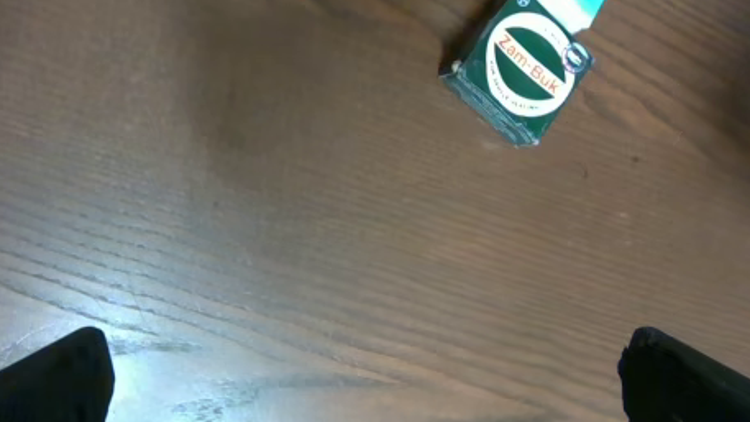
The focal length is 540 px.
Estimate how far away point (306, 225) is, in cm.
27.9
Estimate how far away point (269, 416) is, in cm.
27.5
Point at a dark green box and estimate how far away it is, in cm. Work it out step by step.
Location: (516, 76)
Endpoints: (482, 115), (560, 28)
Size in the image = √((560 − 482)² + (115 − 28)²) = 117 px
Real size ≈ 6.4 cm
Depth = focal length × real size / size in the image = 540 × 6.4 / 117 = 29.5 cm
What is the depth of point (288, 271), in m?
0.277
